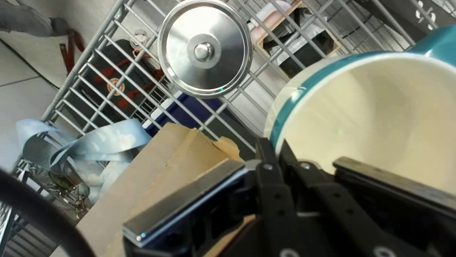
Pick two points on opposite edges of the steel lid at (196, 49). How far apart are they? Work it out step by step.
Physical span ≈ 9.8 cm
Endpoints: (157, 49), (252, 49)
Span in pixels = 252 − 157 = 95 px
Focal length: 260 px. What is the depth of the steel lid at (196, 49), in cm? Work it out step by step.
Distance from the camera = focal length × physical span / span in pixels = 260 × 9.8 / 95 = 26.8 cm
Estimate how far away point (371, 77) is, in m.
0.19
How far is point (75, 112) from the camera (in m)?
0.33
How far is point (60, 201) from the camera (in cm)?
37.2
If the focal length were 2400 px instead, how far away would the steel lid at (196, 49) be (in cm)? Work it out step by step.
Distance from the camera = focal length × physical span / span in pixels = 2400 × 9.8 / 95 = 247.6 cm
